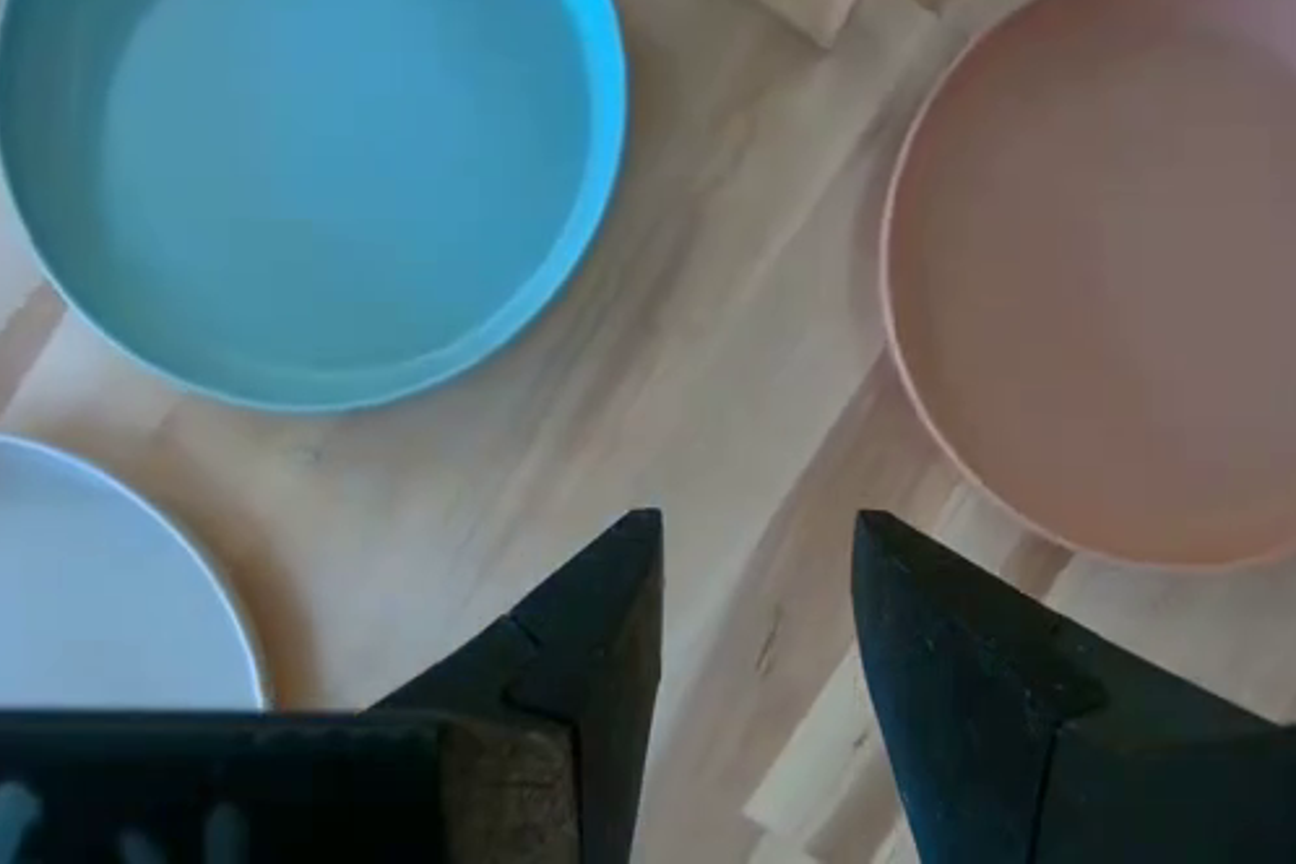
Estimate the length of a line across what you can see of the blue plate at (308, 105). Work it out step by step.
True size ≈ 18.1 cm
Edges: (6, 169), (615, 169)
Size in pixels = 615 - 6 = 609 px
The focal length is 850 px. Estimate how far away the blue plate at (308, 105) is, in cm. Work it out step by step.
Depth = focal length × true size / size in pixels = 850 × 18.1 / 609 = 25.3 cm
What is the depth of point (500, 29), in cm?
26.6
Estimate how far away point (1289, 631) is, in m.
0.272
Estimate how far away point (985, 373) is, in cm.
26.7
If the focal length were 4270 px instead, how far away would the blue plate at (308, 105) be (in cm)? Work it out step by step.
Depth = focal length × true size / size in pixels = 4270 × 18.1 / 609 = 126.9 cm
